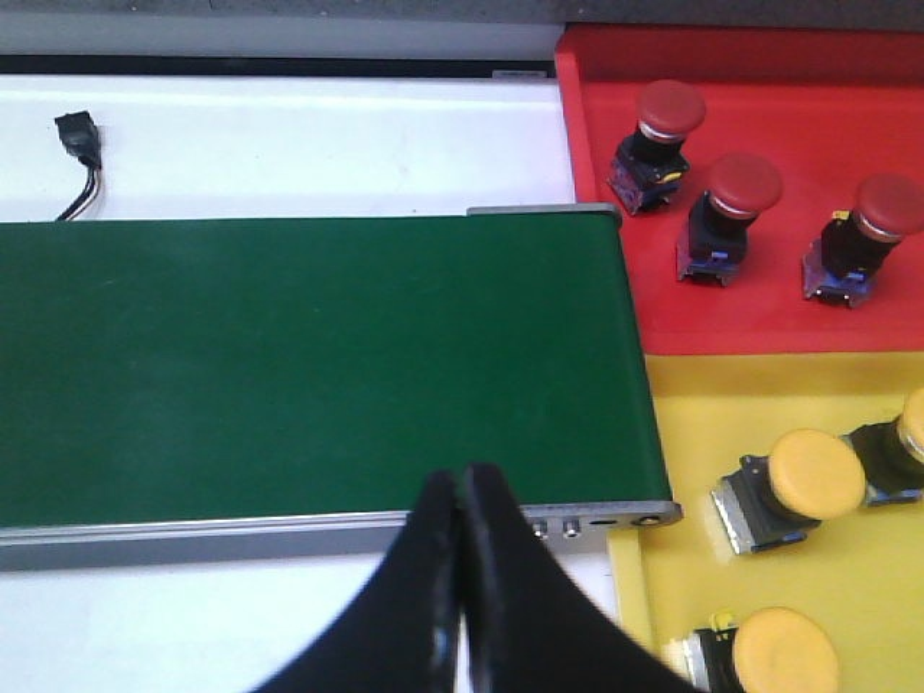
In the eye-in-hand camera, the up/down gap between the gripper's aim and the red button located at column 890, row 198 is 0.3 in up.
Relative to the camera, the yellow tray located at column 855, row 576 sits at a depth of 13.5 in.
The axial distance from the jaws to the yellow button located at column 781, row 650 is 4.1 in.
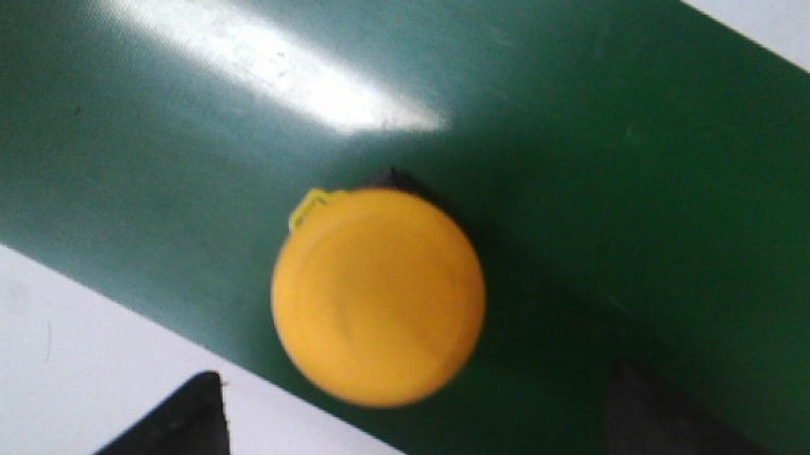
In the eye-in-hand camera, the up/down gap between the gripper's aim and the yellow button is 0.6 in up.
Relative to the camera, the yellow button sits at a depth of 5.0 in.
